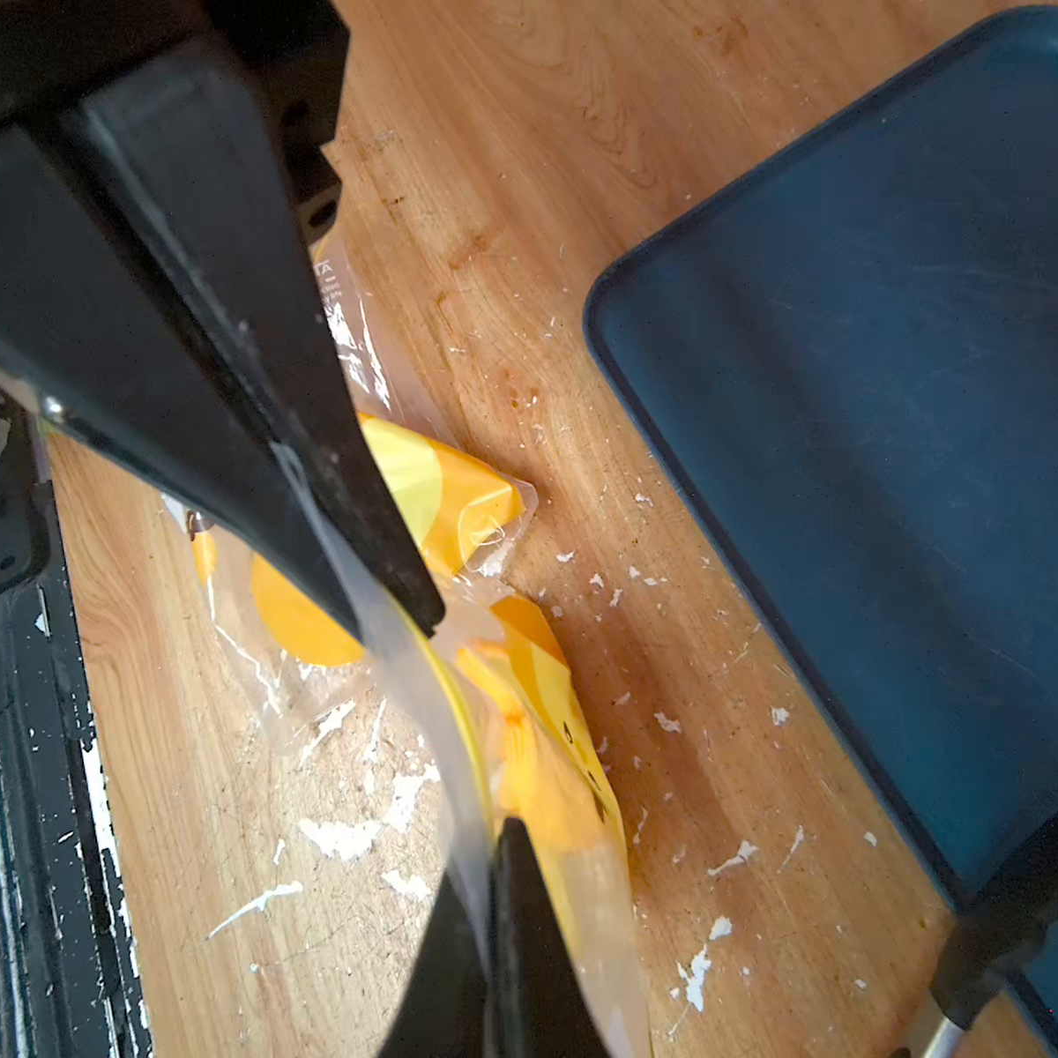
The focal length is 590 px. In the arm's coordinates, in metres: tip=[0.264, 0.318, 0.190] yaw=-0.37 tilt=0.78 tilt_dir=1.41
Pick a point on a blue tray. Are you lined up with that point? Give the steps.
Blue tray: at (1048, 604)
Where the gripper would land, going straight down: (576, 765)
Error right in the picture ~ 0.186 m
Error up in the picture ~ 0.059 m
Picture right, in the arm's axes = (cos(yaw), sin(yaw)) = (cos(-0.37), sin(-0.37)) = (0.932, -0.362)
Picture up, in the arm's axes = (-sin(yaw), cos(yaw)) = (0.362, 0.932)
Move = error right * picture right + error up * picture up = 0.186 * (0.932, -0.362) + 0.059 * (0.362, 0.932) = (0.195, -0.012) m
New position = tip + move = (0.264, 0.318) + (0.195, -0.012) = (0.459, 0.306) m
Length of the move = sqrt(0.195**2 + (-0.012)**2) = 0.195 m
Lined up (within 0.02 m)? 0.195 >= 0.02, so no
